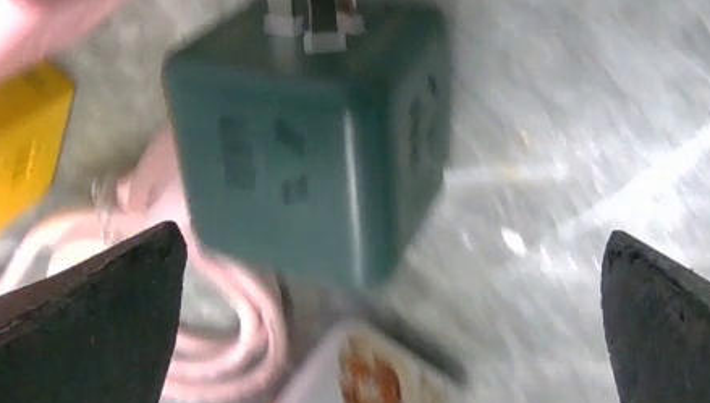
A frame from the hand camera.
Quick one: point (486, 356) or the dark green plug cube at pixel (304, 146), which is farther out from the camera?

Point (486, 356)

I want to know how far point (324, 322) is from the camera.

~27.2 cm

Compute the depth of point (460, 253) in camera coordinates.

~22.9 cm

closer to camera: point (259, 8) or point (165, 305)?

Point (165, 305)

depth check: point (351, 296) beyond point (620, 198)? Reply YES or NO.

YES

